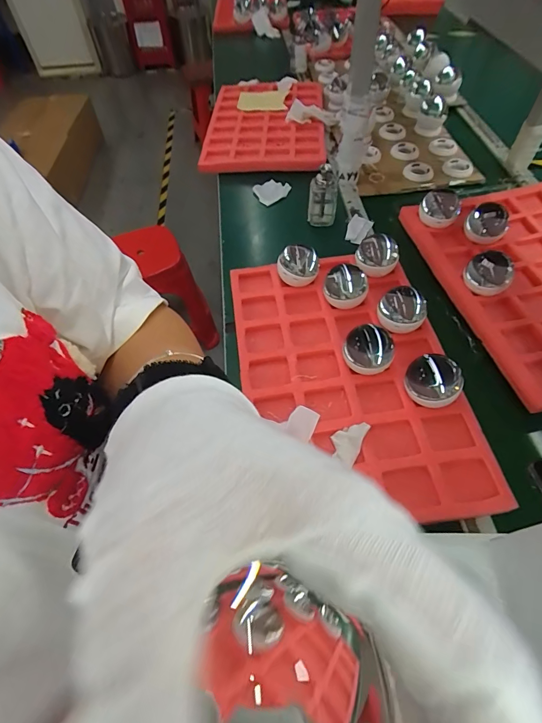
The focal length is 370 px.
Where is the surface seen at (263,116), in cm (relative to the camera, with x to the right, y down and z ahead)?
(-2.1, -70.2, 105.6)

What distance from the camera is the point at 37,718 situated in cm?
17.7

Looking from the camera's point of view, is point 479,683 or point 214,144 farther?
point 214,144

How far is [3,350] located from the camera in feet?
0.496

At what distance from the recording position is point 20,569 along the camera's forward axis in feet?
0.545

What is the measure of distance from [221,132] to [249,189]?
280 mm

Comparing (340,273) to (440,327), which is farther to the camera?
(440,327)

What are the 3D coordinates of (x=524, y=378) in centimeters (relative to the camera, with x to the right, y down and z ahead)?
(38.7, 2.5, 56.4)

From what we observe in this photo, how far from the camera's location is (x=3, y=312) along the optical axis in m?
0.155

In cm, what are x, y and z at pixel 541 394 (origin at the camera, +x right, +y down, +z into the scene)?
(39.5, 4.8, 53.8)

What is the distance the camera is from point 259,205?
926mm

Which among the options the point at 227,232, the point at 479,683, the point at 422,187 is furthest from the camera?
the point at 227,232

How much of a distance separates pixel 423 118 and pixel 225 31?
1.186 m

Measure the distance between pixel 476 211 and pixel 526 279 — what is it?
16.0cm

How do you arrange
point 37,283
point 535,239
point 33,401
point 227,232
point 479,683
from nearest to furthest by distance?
point 479,683
point 33,401
point 37,283
point 535,239
point 227,232

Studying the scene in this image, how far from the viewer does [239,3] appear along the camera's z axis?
1528 millimetres

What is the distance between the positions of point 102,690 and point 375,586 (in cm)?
5.6

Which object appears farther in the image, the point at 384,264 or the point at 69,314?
the point at 384,264

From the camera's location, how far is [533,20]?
33.8cm

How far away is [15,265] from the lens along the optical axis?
17.3 cm

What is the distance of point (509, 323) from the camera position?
619 millimetres

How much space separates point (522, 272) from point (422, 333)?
26.1 centimetres

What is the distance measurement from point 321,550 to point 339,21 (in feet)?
6.284
